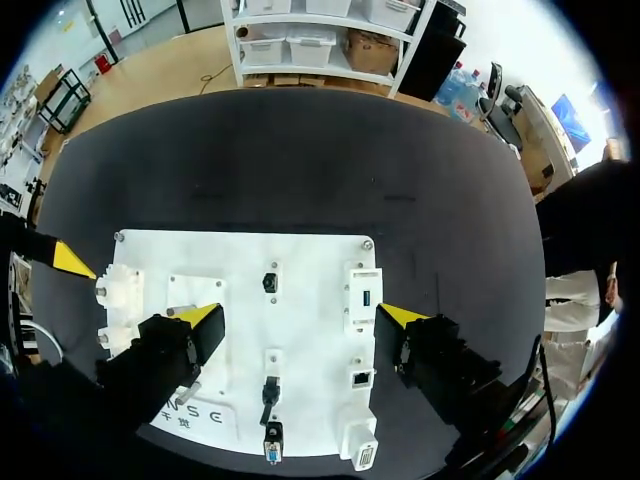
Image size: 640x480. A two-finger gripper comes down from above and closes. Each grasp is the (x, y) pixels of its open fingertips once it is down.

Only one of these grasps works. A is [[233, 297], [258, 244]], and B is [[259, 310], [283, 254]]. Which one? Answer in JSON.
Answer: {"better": "B", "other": "misses"}

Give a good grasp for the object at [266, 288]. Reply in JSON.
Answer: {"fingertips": [[252, 283], [291, 282]]}

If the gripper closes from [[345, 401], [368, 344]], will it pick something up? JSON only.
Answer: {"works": true}

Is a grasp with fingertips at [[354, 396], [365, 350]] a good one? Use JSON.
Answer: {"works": true}

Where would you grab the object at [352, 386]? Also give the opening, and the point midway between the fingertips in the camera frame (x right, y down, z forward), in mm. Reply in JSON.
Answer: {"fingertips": [[358, 393], [360, 354]], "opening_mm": 43, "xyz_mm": [48, 131, 160]}

